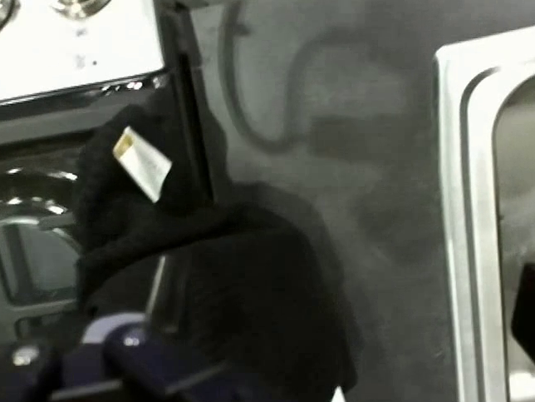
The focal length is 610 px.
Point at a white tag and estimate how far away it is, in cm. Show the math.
Position in the image: (139, 156)
Endpoints: (119, 139), (163, 183)
Span in pixels = √((163 - 119)² + (183 - 139)²) = 62 px
True span ≈ 3.7 cm
Depth = focal length · true span / span in pixels = 610 · 3.7 / 62 = 36.4 cm
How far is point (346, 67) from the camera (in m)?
0.470
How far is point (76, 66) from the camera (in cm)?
39.4
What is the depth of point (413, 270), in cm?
51.2
